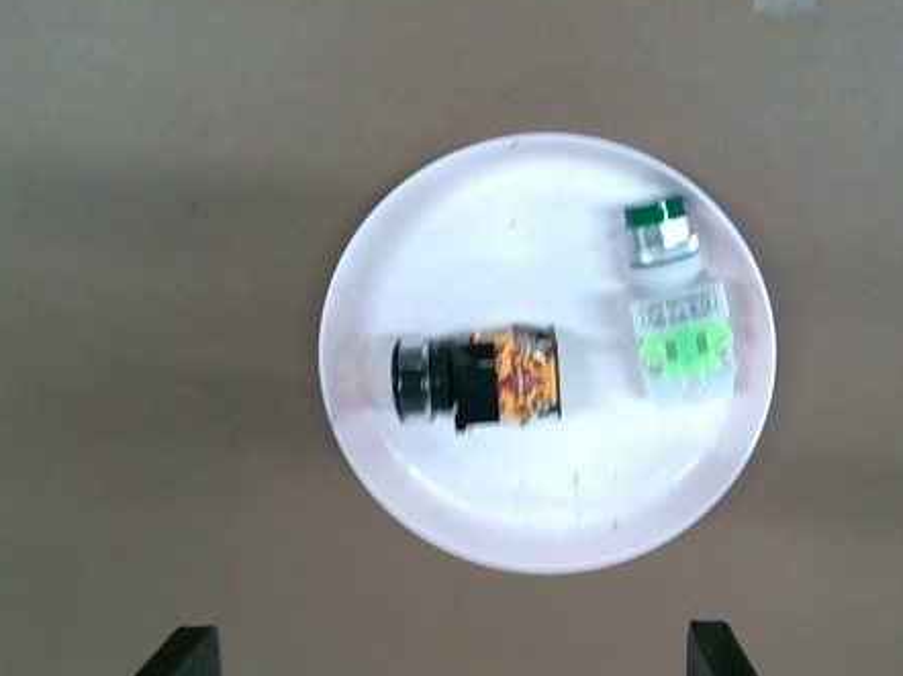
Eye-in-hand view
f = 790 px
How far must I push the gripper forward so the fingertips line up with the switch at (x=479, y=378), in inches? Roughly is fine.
6 in.

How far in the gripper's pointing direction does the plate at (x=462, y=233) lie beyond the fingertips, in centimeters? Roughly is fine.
17 cm.

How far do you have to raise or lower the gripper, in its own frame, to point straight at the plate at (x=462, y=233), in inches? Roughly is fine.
4 in up.

